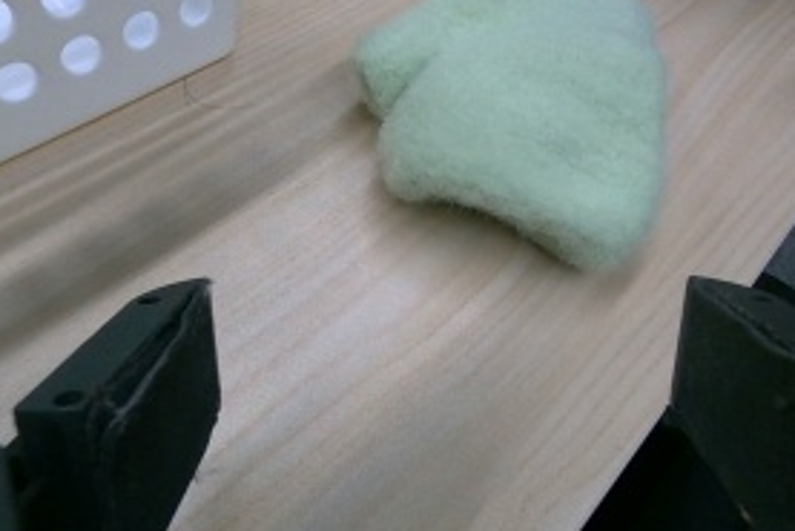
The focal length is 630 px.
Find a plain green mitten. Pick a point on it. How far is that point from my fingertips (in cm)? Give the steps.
Where the fingertips would meet: at (452, 308), depth ≈ 11.4 cm
Plain green mitten: at (512, 73), depth ≈ 16.0 cm
Forward = object depth - fingertip depth = 16.0 - 11.4 = 4.6 cm
Right of the fingertips ≈ 1.9 cm
Down from the fingertips ≈ -5.7 cm
Total distance = sqrt(forward^2 + right^2 + down^2) = sqrt(4.6^2 + 1.9^2 + (-5.7)^2) = 7.6 cm
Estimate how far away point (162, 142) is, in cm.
15.5
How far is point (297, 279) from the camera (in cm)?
14.2
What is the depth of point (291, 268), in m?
0.14
